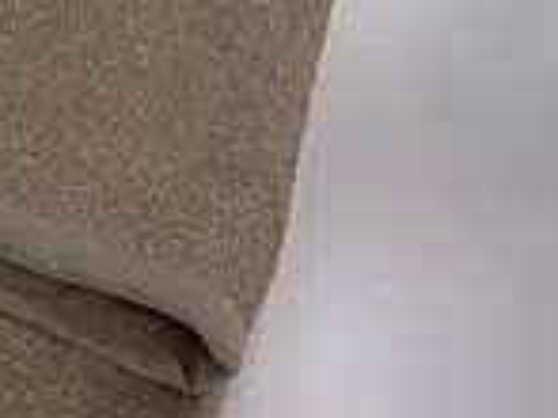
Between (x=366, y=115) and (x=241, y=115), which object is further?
(x=366, y=115)

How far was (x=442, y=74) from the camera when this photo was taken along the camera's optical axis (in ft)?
1.397

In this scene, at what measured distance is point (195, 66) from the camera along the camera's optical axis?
11.72 inches

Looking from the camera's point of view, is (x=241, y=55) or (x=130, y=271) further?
(x=241, y=55)

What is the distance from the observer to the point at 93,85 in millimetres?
264

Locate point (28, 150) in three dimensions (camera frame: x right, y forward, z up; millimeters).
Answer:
(-74, 240, 17)

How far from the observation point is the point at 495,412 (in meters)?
0.323

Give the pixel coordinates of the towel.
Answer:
(66,62)

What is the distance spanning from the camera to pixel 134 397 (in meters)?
0.226

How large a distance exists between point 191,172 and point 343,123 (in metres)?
0.098

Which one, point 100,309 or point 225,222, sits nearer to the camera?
point 100,309

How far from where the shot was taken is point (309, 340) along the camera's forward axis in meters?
0.276

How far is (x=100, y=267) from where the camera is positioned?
0.748ft

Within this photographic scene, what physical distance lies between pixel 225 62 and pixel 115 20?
0.045 meters

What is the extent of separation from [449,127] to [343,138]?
8.3 cm

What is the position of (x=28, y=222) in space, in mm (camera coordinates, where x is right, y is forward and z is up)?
(-70, 226, -4)

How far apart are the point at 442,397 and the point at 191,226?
119 millimetres

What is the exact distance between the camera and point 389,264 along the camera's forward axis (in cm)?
32.4
